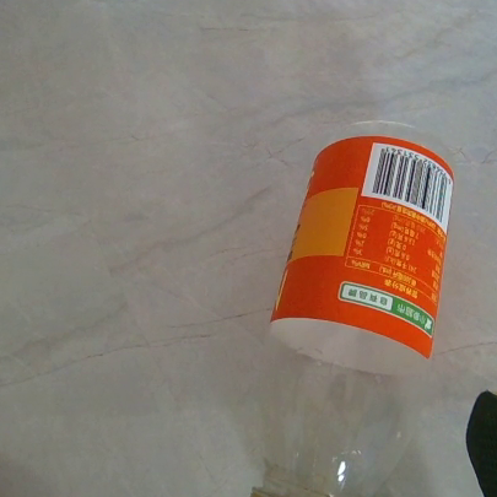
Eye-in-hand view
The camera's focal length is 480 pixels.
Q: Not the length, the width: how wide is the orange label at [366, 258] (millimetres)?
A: 52
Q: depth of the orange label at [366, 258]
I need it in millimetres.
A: 161
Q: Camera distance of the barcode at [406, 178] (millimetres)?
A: 173
